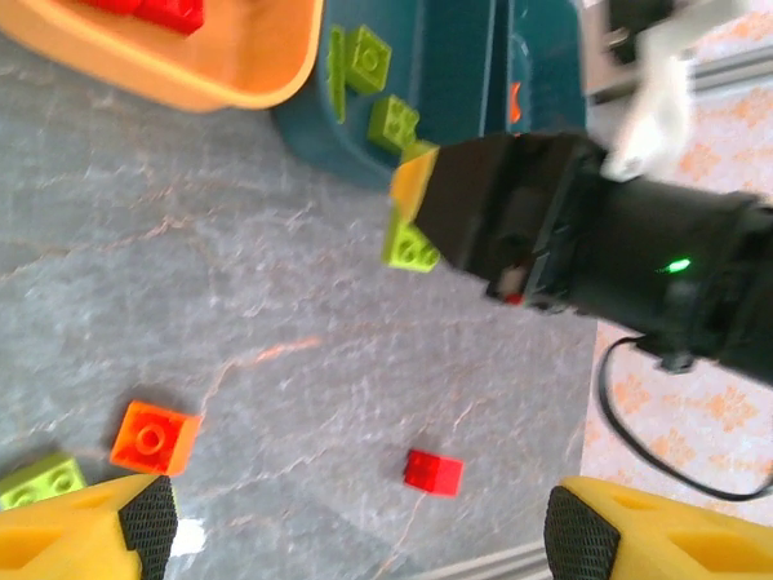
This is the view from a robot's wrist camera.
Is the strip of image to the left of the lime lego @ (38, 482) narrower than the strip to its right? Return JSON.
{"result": "yes"}
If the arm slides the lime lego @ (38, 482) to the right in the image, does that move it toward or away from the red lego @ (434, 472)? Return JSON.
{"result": "toward"}
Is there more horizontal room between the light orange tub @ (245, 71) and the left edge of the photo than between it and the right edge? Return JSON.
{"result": "no"}
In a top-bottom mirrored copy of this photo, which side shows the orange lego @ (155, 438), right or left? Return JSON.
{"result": "left"}
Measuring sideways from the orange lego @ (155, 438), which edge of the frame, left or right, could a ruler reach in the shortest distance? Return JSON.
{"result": "left"}
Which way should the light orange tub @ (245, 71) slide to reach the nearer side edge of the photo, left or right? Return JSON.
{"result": "left"}
